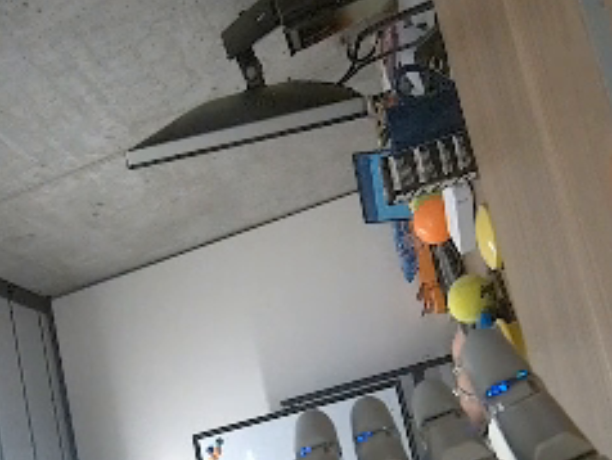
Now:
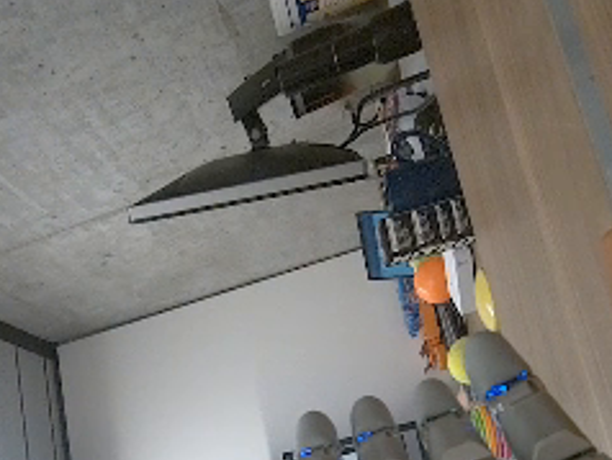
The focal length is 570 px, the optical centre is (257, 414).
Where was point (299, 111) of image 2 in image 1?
[294, 47]
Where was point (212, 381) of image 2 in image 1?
[208, 331]
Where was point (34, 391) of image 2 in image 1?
[31, 346]
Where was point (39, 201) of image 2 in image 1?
[28, 149]
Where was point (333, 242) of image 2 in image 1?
[328, 185]
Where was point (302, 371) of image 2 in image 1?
[298, 319]
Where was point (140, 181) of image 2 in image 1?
[130, 125]
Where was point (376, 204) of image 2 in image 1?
[373, 144]
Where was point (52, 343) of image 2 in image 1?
[45, 296]
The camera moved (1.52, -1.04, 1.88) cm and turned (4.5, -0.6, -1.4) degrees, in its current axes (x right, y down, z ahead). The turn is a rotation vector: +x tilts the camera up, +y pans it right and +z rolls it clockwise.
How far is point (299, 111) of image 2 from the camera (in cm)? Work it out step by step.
Match in image 1: (294, 47)
Lens distortion: small, but non-square pixels can throw off triangulation
Depth by eye ≈ 112.7 cm
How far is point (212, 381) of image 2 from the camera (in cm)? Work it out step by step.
Match in image 1: (208, 331)
Lens distortion: small, but non-square pixels can throw off triangulation
Depth by eye ≈ 245.5 cm
